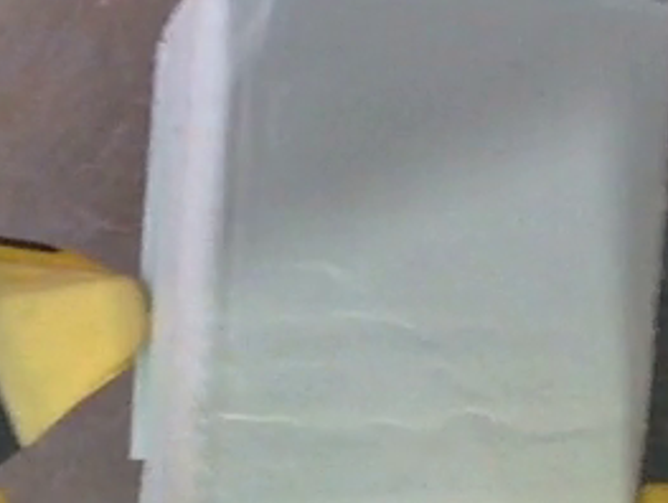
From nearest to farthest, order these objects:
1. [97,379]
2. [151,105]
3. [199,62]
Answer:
1. [199,62]
2. [97,379]
3. [151,105]

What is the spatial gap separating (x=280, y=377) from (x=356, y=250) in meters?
0.013

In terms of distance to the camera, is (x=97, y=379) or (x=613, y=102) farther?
(x=97, y=379)

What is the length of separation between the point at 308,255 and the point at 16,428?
0.146m

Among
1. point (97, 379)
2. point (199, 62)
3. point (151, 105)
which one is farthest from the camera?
point (151, 105)

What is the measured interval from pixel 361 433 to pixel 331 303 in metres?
0.012

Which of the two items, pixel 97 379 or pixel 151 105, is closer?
pixel 97 379

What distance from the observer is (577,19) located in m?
0.086

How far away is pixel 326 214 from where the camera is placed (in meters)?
0.086

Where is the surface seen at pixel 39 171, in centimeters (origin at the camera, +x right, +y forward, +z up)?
(-12.2, 40.7, 3.4)

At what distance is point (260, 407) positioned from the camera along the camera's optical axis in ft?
0.288

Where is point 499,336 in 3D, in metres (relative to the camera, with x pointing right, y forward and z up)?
(0.015, 0.090, -0.007)

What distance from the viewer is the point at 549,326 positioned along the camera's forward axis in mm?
91

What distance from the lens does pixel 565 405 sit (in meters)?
0.092

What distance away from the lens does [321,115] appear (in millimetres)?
84

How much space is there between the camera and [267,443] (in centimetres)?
8.9

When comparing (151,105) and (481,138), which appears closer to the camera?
(481,138)

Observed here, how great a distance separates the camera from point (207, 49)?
83mm

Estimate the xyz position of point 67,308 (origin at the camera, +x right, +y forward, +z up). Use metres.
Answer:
(-0.057, 0.212, -0.012)

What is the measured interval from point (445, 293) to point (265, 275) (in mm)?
16

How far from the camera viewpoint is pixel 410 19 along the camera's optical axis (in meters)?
0.085

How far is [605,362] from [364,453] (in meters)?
0.023
